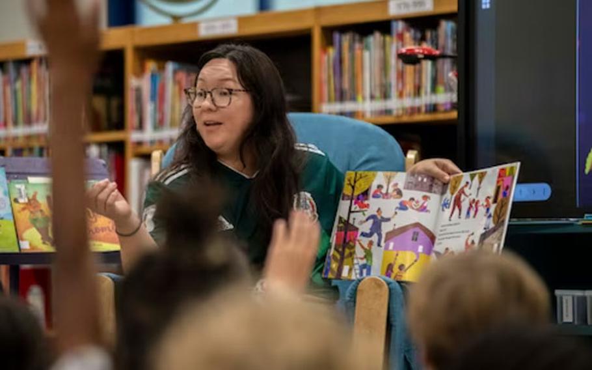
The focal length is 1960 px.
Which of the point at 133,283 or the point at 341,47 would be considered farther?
the point at 341,47

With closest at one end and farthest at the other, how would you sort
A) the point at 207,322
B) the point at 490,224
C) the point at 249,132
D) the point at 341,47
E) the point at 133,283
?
the point at 207,322 < the point at 133,283 < the point at 490,224 < the point at 249,132 < the point at 341,47

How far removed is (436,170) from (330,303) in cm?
42

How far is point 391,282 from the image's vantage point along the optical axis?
432 cm

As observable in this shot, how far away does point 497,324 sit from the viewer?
1922 mm

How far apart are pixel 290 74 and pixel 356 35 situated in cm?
77

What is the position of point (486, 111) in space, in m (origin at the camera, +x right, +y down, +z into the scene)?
(0.49, -0.19, 5.06)

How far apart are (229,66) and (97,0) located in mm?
3647

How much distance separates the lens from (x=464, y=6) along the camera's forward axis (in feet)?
16.8

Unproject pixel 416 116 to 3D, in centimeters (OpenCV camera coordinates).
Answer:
(48, -27, 775)

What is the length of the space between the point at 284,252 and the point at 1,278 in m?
6.29

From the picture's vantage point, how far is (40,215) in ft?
17.7

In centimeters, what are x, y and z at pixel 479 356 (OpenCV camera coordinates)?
(15, 14, 164)

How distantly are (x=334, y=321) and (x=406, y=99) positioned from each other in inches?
246

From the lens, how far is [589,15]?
4773 millimetres

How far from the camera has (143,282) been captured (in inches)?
73.1

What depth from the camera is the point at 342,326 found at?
65.4 inches

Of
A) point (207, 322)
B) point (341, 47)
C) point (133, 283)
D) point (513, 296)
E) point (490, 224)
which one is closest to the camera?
point (207, 322)

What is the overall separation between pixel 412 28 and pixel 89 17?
20.7ft

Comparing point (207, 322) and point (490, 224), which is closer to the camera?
point (207, 322)

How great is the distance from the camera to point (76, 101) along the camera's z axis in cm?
169

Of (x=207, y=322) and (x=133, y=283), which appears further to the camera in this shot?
(x=133, y=283)

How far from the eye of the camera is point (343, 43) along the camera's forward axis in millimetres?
8124
